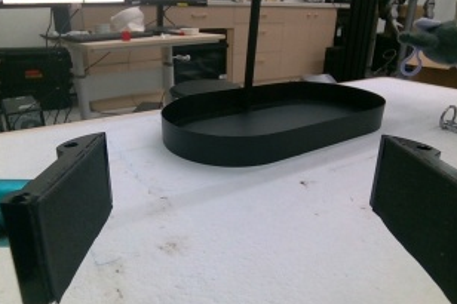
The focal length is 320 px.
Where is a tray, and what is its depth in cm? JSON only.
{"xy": [255, 125], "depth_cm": 42.5}
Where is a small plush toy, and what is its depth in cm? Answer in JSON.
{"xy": [453, 42], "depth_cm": 40.7}
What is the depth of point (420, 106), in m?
0.519
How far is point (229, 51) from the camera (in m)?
2.405
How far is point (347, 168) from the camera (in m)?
0.313
